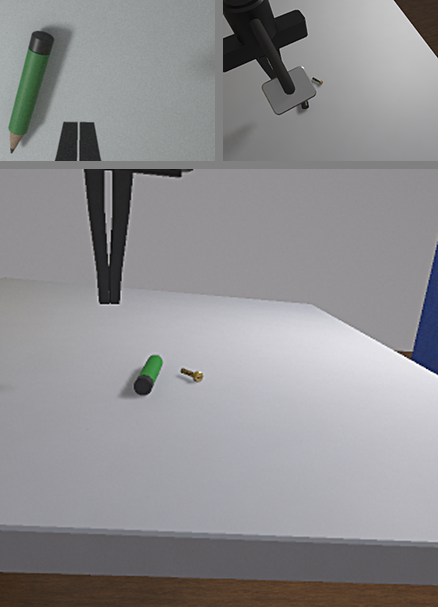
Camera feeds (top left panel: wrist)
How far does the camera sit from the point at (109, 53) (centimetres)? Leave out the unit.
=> 24.2
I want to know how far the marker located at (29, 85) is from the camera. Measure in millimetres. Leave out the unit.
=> 232
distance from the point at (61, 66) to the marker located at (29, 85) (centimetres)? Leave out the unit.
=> 3.2
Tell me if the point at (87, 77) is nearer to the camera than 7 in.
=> No
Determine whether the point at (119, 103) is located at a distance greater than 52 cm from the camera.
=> No
